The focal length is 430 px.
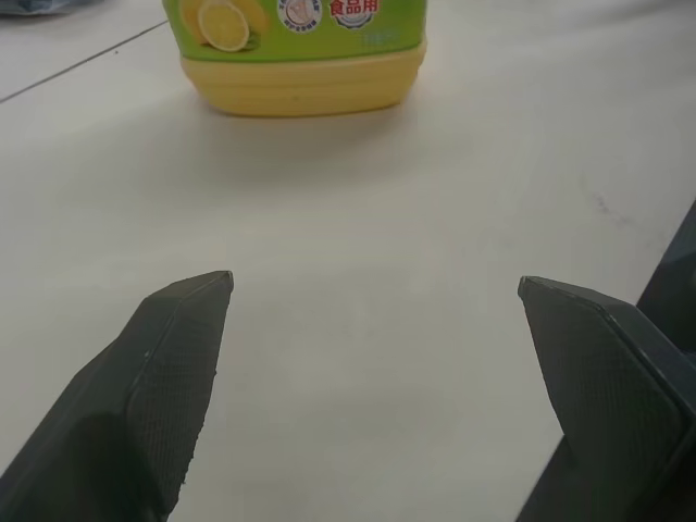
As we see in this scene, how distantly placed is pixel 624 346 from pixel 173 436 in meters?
0.071

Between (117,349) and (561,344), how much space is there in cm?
7.8

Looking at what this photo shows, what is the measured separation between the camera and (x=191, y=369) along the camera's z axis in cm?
7.4

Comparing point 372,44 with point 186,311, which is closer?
point 186,311

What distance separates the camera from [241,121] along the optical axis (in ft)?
0.794

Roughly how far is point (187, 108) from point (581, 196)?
0.219 meters

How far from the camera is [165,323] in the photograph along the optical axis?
6.7cm

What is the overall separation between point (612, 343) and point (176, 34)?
22.4cm

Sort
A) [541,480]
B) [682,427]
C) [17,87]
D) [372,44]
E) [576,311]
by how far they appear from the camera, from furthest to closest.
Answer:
1. [17,87]
2. [372,44]
3. [541,480]
4. [576,311]
5. [682,427]

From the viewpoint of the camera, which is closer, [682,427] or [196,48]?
[682,427]

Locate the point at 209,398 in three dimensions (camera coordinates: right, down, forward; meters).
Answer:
(-0.026, 0.026, 0.082)

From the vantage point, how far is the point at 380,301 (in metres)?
0.162

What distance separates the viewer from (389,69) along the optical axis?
0.218 meters

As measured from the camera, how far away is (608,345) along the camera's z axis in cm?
6.8

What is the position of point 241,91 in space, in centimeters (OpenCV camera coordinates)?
(-5.5, -8.9, 22.4)

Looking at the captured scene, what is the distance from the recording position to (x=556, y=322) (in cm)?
8.5

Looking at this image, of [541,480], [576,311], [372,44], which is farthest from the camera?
[372,44]

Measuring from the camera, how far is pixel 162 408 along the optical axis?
0.063 metres

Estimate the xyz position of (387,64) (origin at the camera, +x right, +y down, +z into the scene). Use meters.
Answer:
(0.020, -0.100, 0.215)

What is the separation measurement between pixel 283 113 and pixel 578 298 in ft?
0.653

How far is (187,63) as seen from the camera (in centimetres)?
21.7

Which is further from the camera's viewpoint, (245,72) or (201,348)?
(245,72)
